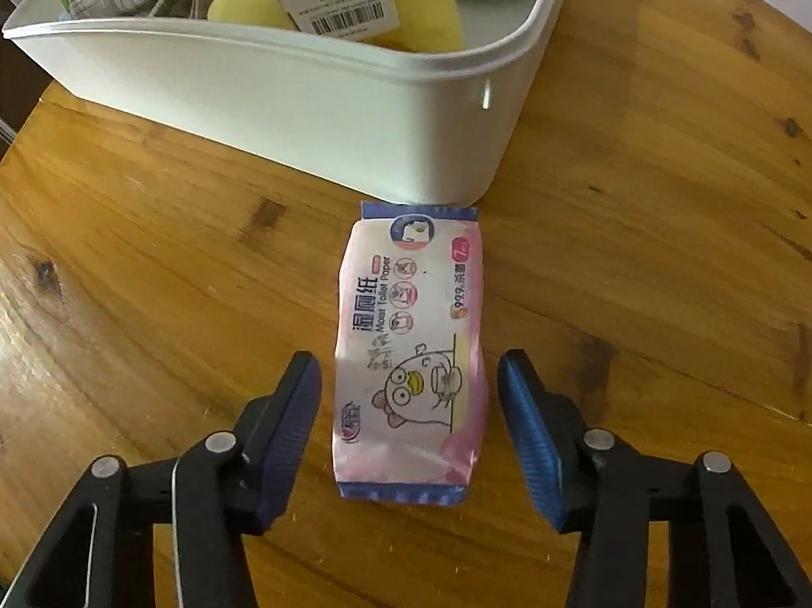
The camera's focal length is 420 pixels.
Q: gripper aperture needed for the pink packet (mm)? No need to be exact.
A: 39 mm
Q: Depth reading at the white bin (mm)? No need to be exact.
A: 103 mm
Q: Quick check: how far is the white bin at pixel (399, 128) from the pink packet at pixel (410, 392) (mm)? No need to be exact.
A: 69 mm
